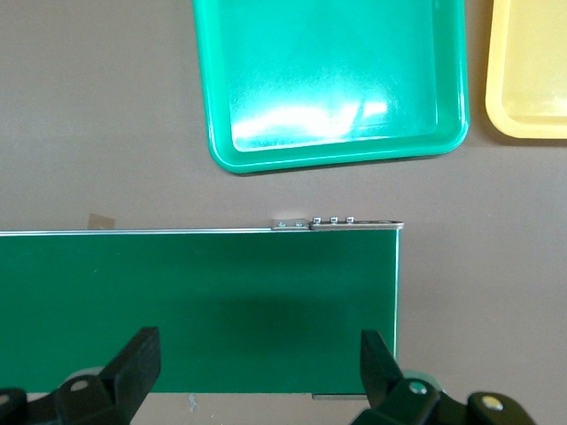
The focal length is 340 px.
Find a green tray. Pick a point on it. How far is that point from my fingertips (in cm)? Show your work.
Where the fingertips would meet: pixel (263, 338), depth ≈ 16.4 cm
Green tray: pixel (314, 81), depth ≈ 34.8 cm
Ahead = object depth − fingertip depth = 34.8 − 16.4 = 18.4 cm
Right of the fingertips ≈ 4.0 cm
Down from the fingertips ≈ -19.4 cm
Distance = √(ahead² + right² + down²) = √(18.4² + 4.0² + (-19.4)²) = 27.0 cm
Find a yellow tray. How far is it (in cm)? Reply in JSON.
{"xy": [526, 83], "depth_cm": 33.9}
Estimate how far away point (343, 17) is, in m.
0.341
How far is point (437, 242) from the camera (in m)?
0.361
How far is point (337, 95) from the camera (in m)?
0.349
